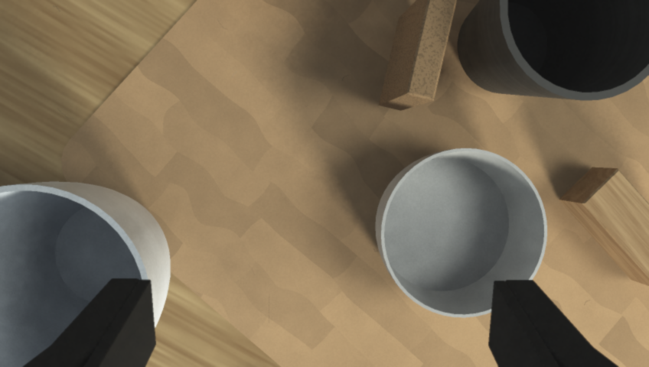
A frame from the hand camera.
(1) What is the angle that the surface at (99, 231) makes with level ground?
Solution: 0°
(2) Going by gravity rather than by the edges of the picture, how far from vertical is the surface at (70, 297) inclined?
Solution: 14°
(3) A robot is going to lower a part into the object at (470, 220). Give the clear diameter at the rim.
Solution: 74 millimeters
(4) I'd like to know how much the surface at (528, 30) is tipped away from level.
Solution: 0°
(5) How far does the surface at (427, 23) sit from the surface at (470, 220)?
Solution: 112 millimeters
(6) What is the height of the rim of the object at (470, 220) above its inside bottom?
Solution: 34 millimeters
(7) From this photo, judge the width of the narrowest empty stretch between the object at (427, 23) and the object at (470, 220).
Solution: 23 millimeters
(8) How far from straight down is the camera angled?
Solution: 6°
